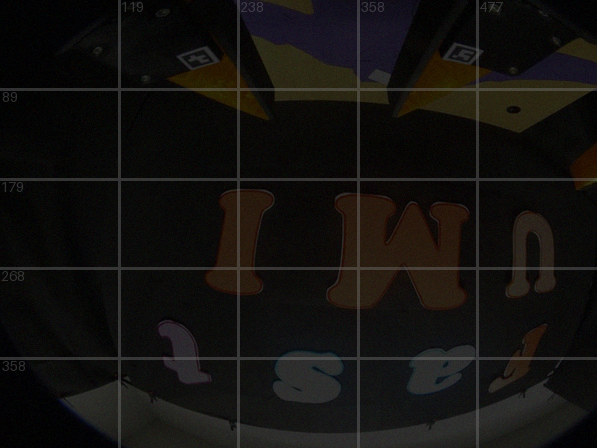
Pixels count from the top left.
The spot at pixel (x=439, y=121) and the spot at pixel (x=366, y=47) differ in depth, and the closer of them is the spot at pixel (x=366, y=47).
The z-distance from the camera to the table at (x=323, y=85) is 59.1 centimetres.
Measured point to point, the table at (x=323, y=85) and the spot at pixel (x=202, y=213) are 53.7 centimetres apart.
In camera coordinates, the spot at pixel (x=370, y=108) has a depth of 64.0 centimetres.
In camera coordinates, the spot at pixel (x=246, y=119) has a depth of 68.3 centimetres.
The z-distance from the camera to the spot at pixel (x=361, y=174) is 56.6 centimetres.
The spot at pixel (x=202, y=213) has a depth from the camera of 61.5 centimetres.
